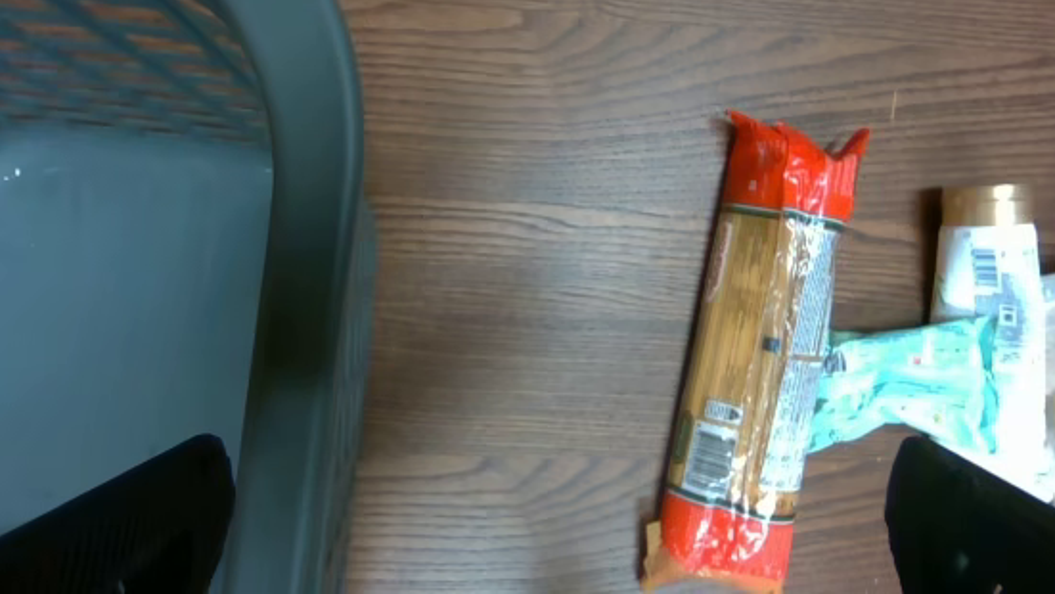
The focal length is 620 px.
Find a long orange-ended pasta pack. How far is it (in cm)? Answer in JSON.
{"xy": [720, 537], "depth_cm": 37.7}
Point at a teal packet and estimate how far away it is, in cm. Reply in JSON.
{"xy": [906, 376], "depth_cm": 38.5}
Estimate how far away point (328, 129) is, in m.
0.112
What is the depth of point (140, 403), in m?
0.357
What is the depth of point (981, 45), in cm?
42.3
